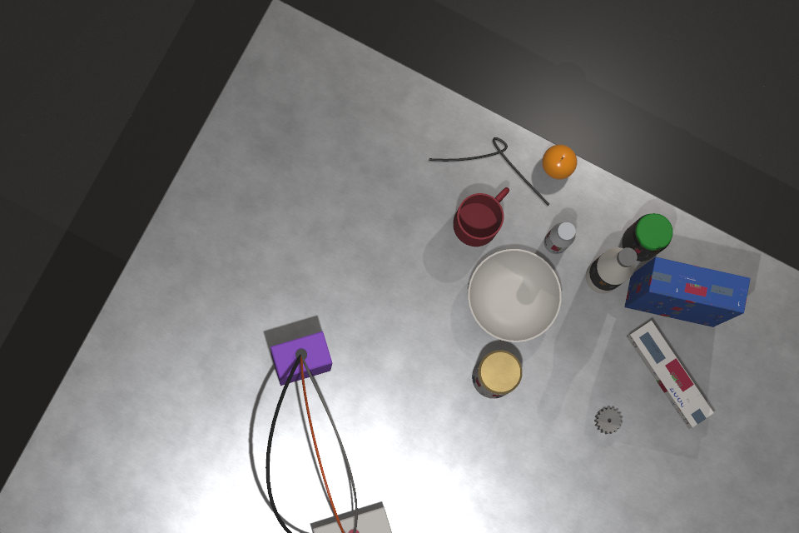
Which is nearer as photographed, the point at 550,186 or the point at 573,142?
the point at 550,186

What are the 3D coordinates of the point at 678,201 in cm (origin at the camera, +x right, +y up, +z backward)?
(62.0, 14.5, -381.8)

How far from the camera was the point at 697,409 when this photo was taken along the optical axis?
9.656 ft

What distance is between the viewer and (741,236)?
3.815 m

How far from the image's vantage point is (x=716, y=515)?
2953 millimetres

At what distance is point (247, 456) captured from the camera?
9.578 feet

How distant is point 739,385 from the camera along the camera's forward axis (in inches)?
117.64

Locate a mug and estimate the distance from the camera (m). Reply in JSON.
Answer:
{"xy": [479, 218], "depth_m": 2.999}

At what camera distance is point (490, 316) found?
296.9 cm

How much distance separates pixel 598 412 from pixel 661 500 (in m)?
0.185

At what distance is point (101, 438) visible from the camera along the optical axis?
2.909m

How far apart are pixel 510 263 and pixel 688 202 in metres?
0.964

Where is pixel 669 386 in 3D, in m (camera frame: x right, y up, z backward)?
(0.463, -0.205, -2.946)

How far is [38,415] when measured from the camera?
3666 mm

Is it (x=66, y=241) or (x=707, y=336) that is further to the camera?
(x=66, y=241)

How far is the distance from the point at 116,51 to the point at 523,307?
128.8 cm

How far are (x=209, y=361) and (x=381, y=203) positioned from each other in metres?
0.405
